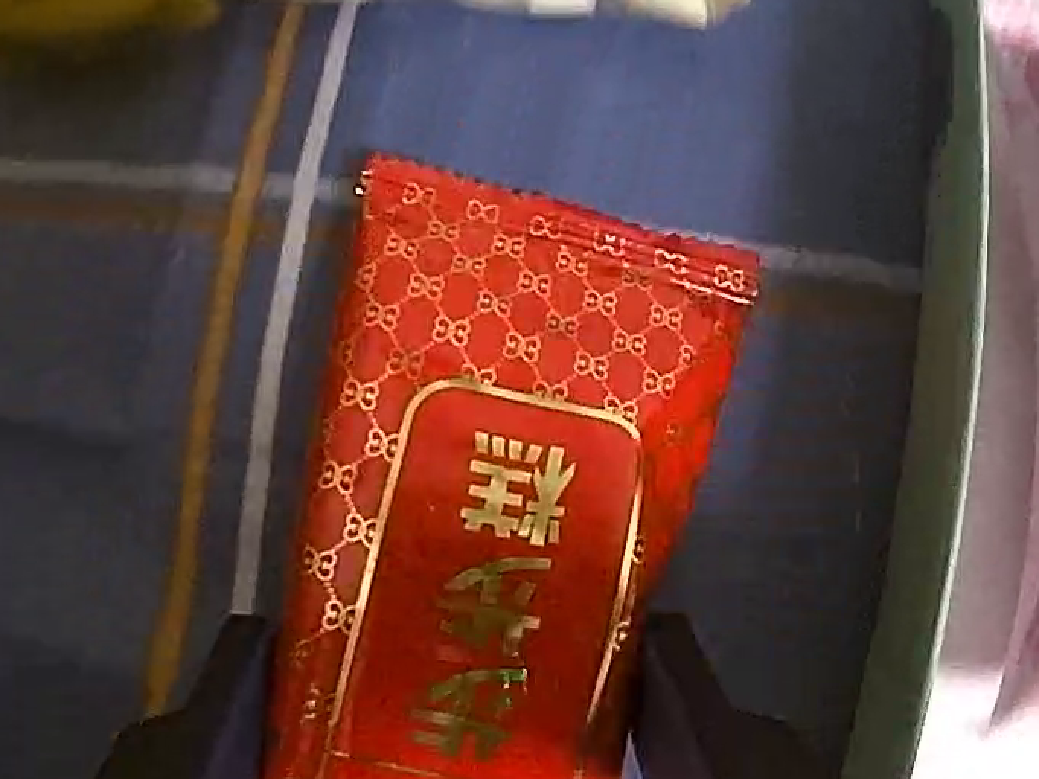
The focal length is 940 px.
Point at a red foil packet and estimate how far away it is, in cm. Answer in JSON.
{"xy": [532, 359], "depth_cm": 12.6}
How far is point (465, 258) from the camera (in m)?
0.130
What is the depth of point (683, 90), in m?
0.144
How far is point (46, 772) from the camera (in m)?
0.129
